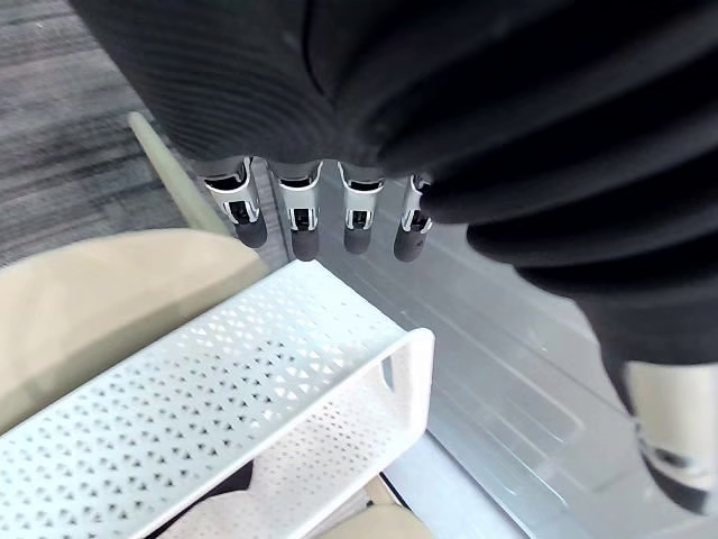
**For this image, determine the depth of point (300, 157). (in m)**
0.087 meters.

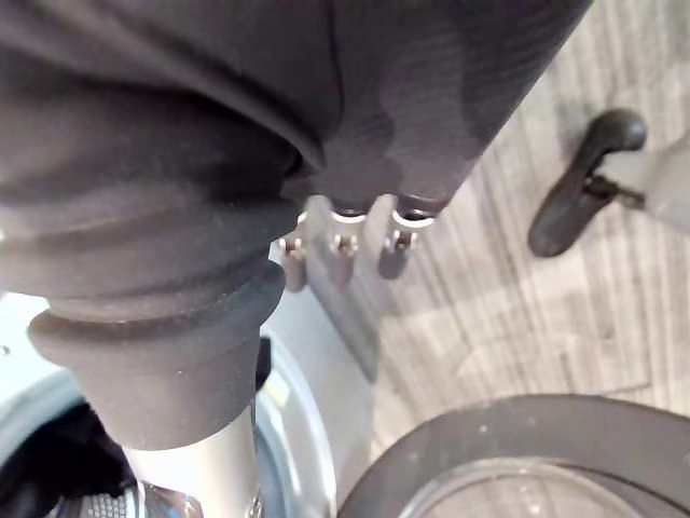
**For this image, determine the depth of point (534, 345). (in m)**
0.670 meters.

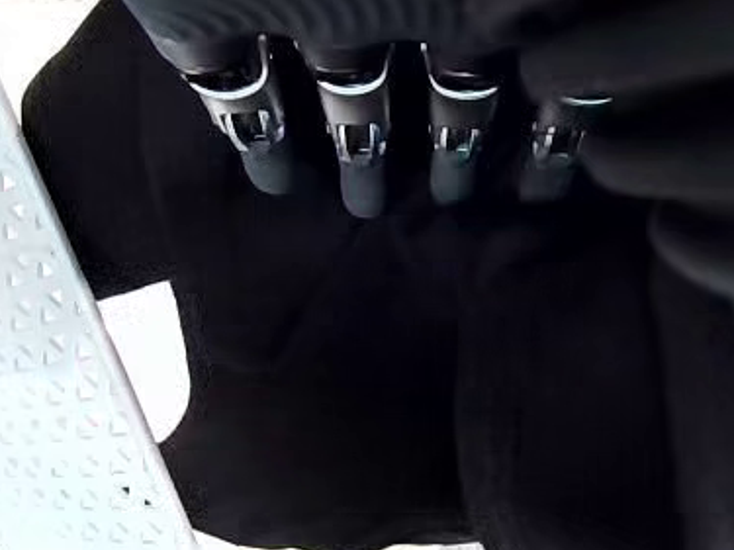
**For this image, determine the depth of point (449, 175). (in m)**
0.148 meters.

